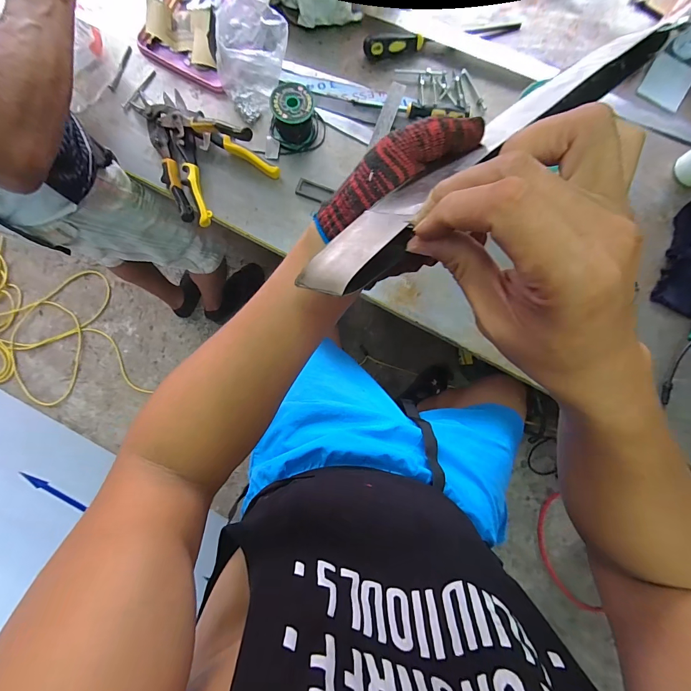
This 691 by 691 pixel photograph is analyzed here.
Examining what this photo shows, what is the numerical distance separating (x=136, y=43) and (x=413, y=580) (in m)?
0.906

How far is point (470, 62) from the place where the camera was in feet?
2.138

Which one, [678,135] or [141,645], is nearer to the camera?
[141,645]

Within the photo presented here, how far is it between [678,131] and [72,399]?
5.900 ft

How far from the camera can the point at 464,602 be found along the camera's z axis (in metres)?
0.262

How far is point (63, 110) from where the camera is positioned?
360 millimetres

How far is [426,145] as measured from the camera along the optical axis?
0.232m

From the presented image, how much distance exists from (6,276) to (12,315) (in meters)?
0.161

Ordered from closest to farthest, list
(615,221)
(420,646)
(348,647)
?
(615,221), (348,647), (420,646)

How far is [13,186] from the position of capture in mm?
331

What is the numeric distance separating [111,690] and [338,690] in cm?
11.3

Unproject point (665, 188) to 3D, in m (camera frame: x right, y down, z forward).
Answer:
(0.582, -0.286, 0.649)

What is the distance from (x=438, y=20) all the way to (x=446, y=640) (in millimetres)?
914

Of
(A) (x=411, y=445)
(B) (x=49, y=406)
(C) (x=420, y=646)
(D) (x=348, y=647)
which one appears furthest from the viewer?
(B) (x=49, y=406)

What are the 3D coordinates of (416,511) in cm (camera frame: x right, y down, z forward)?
(7.7, 17.9, 38.6)

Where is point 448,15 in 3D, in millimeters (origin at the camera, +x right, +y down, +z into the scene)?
(193, -618, 668)

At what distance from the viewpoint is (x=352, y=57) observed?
0.644 meters

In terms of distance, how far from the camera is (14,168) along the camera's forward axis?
1.051 feet

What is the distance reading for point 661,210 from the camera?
2.142ft

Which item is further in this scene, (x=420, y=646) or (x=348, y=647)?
(x=420, y=646)

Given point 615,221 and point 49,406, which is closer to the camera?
point 615,221

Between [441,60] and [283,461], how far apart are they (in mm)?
739

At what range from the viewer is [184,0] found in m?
0.643
